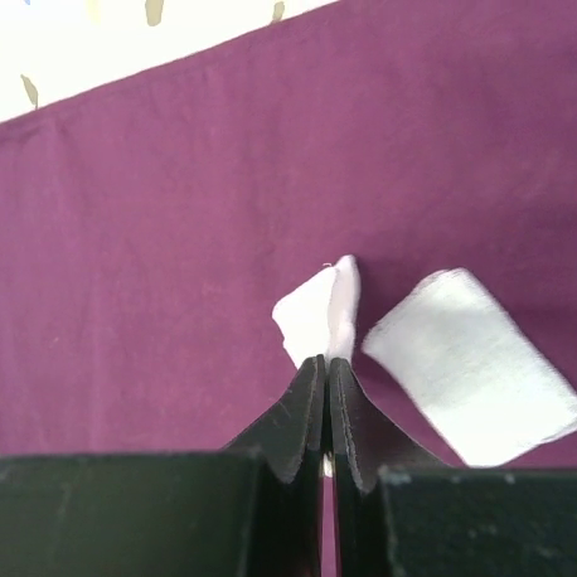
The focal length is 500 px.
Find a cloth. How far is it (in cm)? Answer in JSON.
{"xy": [469, 371], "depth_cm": 17.4}
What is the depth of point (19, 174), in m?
0.276
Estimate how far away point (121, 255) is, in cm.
25.0
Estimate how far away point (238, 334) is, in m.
0.226
